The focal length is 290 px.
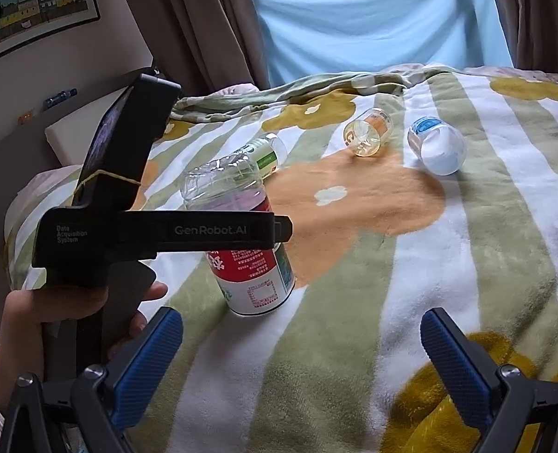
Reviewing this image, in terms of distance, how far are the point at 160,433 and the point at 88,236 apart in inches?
6.04

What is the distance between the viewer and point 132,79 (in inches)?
40.91

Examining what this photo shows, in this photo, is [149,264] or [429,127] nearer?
[429,127]

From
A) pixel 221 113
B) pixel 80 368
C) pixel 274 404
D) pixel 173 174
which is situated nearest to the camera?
pixel 80 368

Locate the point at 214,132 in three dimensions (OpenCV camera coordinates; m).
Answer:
(-0.181, -0.262, 0.750)

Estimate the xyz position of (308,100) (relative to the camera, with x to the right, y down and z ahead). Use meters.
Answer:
(0.079, -0.347, 0.728)

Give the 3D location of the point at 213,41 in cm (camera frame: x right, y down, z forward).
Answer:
(-27.8, -75.5, 96.4)

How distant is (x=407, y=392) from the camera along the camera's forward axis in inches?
5.11

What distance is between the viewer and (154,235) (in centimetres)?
12.4

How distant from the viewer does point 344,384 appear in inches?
5.83

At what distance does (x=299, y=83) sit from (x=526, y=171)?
0.70m

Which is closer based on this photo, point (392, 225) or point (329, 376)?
point (329, 376)

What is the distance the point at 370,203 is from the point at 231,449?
0.851 feet

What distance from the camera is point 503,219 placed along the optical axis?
19.8cm

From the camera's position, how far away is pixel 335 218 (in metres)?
0.29

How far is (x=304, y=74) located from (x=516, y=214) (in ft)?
3.80

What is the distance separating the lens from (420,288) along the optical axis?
18.1 cm

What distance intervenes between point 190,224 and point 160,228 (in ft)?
0.05

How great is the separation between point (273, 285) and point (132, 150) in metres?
0.14

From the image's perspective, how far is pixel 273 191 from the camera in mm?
395

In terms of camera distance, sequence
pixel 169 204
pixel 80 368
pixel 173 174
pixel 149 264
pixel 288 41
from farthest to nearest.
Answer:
pixel 288 41 → pixel 173 174 → pixel 169 204 → pixel 149 264 → pixel 80 368

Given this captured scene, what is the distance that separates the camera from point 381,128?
15.01 inches

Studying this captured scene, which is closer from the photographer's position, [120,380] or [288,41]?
[120,380]
